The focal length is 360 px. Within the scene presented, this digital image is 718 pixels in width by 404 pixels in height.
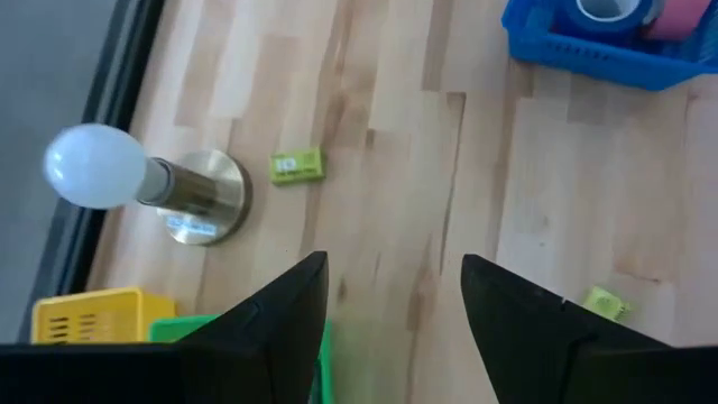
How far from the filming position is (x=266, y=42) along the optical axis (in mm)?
392

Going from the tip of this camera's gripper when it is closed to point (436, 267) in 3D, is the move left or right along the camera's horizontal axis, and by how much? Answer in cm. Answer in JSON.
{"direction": "right", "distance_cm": 5.5}

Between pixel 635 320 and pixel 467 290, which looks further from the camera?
pixel 635 320

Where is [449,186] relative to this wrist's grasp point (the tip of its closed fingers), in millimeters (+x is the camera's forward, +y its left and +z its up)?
(218, -68, 36)

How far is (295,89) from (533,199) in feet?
0.830

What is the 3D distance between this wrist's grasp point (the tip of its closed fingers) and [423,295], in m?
0.218

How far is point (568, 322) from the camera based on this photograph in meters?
0.065

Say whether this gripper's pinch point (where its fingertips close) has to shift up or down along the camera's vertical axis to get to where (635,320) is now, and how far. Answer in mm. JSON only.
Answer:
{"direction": "down", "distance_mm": 71}

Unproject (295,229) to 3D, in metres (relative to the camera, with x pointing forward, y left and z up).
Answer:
(0.350, 0.064, -0.023)

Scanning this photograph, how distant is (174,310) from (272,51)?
0.285m

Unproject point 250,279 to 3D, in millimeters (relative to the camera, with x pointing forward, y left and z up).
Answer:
(351, 108, -72)

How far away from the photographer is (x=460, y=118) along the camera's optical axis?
0.335 meters

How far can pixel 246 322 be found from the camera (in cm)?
6.5

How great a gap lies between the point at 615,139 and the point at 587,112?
0.106 ft

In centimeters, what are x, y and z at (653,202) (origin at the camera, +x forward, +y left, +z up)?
(29.1, -23.6, 0.2)

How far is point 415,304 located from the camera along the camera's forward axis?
0.316 meters

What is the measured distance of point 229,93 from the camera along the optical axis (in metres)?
0.391

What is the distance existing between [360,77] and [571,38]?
0.604 feet

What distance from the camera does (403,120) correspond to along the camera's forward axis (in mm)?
346

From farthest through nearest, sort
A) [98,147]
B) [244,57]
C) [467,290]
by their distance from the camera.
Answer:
[244,57], [98,147], [467,290]

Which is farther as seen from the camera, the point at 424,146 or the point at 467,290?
the point at 424,146

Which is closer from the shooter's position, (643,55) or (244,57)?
(643,55)

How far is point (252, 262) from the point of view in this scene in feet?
1.159

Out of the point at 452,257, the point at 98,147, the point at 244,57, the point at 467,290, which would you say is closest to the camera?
the point at 467,290

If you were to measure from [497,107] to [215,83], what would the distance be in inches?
11.60

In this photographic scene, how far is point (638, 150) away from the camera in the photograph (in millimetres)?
299

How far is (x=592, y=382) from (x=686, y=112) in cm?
35.0
